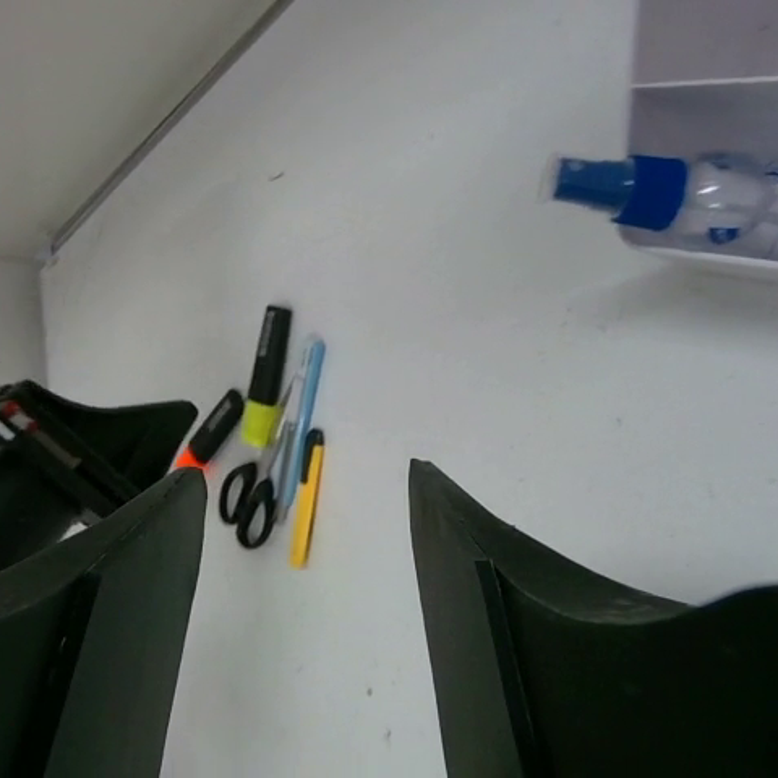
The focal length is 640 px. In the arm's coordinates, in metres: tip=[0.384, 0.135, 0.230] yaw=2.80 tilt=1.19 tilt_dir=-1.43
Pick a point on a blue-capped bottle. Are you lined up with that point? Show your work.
Blue-capped bottle: pixel (717, 203)
Where the gripper would land, going straight down: (665, 463)
Error right in the picture ≈ 0.052 m
Error up in the picture ≈ 0.081 m
Picture right, in the arm's axes = (cos(yaw), sin(yaw)) = (cos(2.80), sin(2.80)) = (-0.942, 0.335)
Picture up, in the arm's axes = (-sin(yaw), cos(yaw)) = (-0.335, -0.942)
Move = error right × picture right + error up × picture up = 0.052 × (-0.942, 0.335) + 0.081 × (-0.335, -0.942) = (-0.076, -0.059) m
New position = tip + move = (0.384, 0.135) + (-0.076, -0.059) = (0.308, 0.076) m
Distance to move = √((-0.076)² + (-0.059)²) = 0.096 m
Lined up (within 0.02 m)? 0.096 ≥ 0.02, so no
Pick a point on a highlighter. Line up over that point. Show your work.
Highlighter: pixel (269, 363)
Where the gripper would land, going straight down: (665, 463)
Error right in the picture ≈ -0.261 m
Error up in the picture ≈ 0.072 m
Picture right, in the arm's axes = (cos(yaw), sin(yaw)) = (cos(2.80), sin(2.80)) = (-0.942, 0.335)
Picture up, in the arm's axes = (-sin(yaw), cos(yaw)) = (-0.335, -0.942)
Move = error right × picture right + error up × picture up = -0.261 × (-0.942, 0.335) + 0.072 × (-0.335, -0.942) = (0.222, -0.155) m
New position = tip + move = (0.384, 0.135) + (0.222, -0.155) = (0.606, -0.020) m
Distance to move = √(0.222² + (-0.155)²) = 0.271 m
Lined up before the move (within 0.02 m)? 0.271 ≥ 0.02, so no
